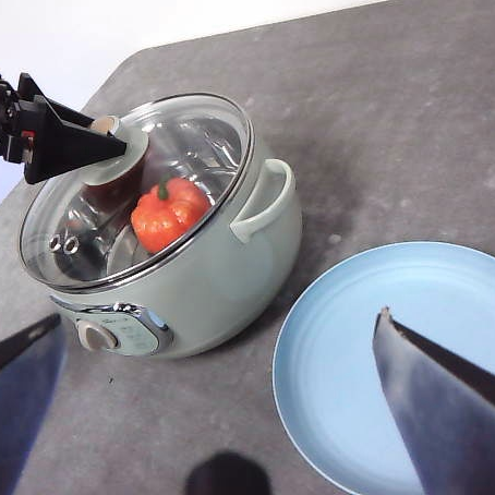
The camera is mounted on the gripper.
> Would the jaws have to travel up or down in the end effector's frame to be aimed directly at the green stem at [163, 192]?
In gripper coordinates, pointing straight at the green stem at [163, 192] requires the gripper to move down.
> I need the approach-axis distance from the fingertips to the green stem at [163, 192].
The axial distance from the jaws to the green stem at [163, 192] is 34cm.
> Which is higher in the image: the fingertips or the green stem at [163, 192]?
The green stem at [163, 192] is higher in the image.
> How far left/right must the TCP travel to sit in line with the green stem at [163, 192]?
The left-right offset of the green stem at [163, 192] with respect to the end effector is 5cm left.
